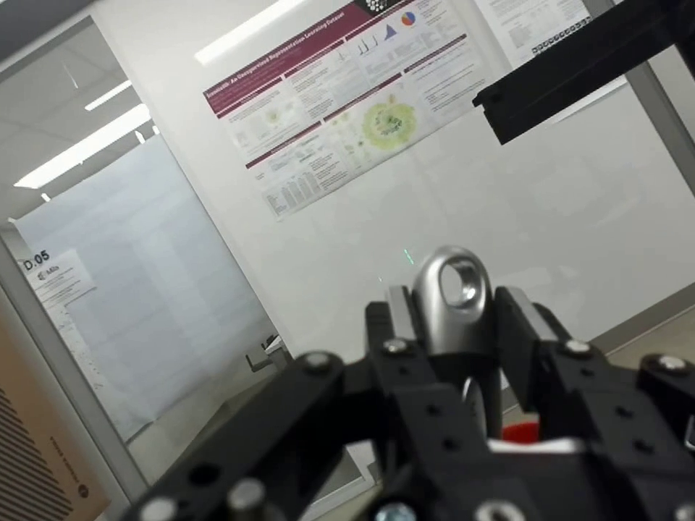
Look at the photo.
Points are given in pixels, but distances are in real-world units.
The spot at pixel (225, 268) and the spot at pixel (674, 217): distance?
=> 2.25 metres
How far into the scene is the spot at pixel (225, 268), counting from the camera?
=> 2.63 metres
Looking at this photo, what's the depth of the spot at pixel (683, 52)?
=> 0.49 metres
Is the spot at pixel (567, 449) at less than 0.2 metres from the camera?
=> yes
Judging from the image, how far is the spot at pixel (567, 449) from the spot at pixel (389, 239)?
=> 2.54 metres
Compute the depth of the spot at pixel (581, 456) in camera coordinates.
=> 0.09 metres
